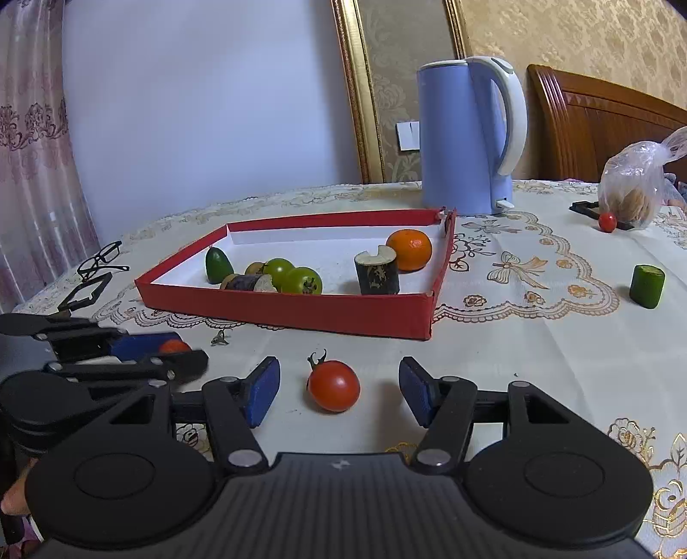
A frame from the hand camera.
100 centimeters — is the point at <133, 268> closer than that to the camera?
a: Yes
b: No
Answer: a
dist the point at <250, 341> to the point at <615, 286>?
a: 31.9 centimeters
b: 67.8 centimeters
Answer: a
From where this photo was taken, how far away is the point at <569, 200>?
a: 142.2 centimeters
b: 24.7 centimeters
c: 79.4 centimeters
d: 44.3 centimeters
Answer: d
